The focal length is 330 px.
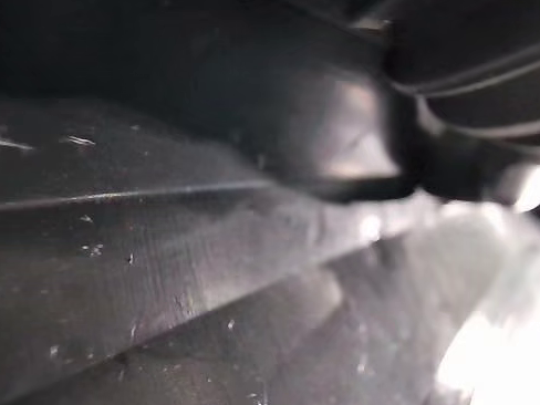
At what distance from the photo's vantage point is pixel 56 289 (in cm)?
6.1

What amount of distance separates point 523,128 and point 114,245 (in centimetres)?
8.4

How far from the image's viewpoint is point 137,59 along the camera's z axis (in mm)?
80

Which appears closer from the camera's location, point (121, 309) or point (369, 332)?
point (121, 309)

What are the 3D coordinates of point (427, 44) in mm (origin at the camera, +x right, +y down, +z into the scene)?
(29, -29, 63)

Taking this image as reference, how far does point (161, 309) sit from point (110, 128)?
41mm

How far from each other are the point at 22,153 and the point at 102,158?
13 millimetres

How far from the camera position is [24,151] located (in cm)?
6.9

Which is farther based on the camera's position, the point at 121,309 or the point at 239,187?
the point at 239,187

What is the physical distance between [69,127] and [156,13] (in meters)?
0.031

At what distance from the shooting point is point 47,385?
52mm

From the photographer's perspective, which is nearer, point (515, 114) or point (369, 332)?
point (515, 114)

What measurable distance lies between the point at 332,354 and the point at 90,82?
0.085 metres

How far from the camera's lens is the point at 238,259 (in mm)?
87

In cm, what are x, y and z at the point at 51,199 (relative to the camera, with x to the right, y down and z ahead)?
(-4.1, 0.0, 6.8)

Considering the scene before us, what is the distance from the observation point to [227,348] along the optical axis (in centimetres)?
7.3

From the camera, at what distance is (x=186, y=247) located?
0.266 ft

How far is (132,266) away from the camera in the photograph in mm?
71

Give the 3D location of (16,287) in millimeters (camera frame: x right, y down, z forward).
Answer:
(-42, 14, 58)

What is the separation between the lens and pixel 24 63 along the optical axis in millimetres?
70

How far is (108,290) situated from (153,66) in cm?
5.0
